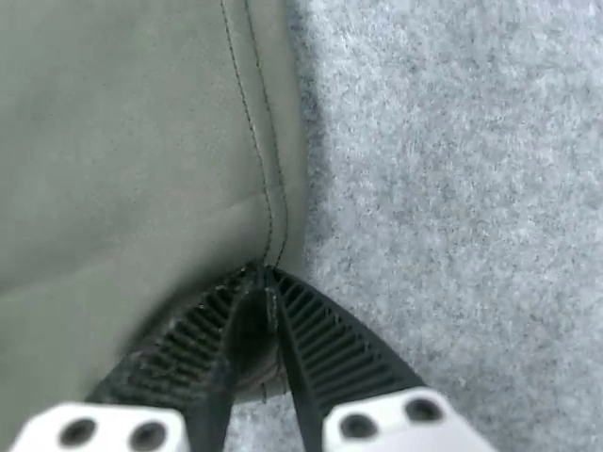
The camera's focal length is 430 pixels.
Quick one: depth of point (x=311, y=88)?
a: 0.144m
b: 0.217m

a

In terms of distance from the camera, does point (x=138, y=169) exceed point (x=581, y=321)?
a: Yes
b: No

b

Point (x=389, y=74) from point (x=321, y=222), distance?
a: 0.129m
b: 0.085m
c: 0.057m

c

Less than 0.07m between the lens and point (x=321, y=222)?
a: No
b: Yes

a

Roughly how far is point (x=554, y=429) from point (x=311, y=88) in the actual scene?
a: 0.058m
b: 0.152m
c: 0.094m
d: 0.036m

b

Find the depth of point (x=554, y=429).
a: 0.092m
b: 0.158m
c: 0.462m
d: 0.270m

b

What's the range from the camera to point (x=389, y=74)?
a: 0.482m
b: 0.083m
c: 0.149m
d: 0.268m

c

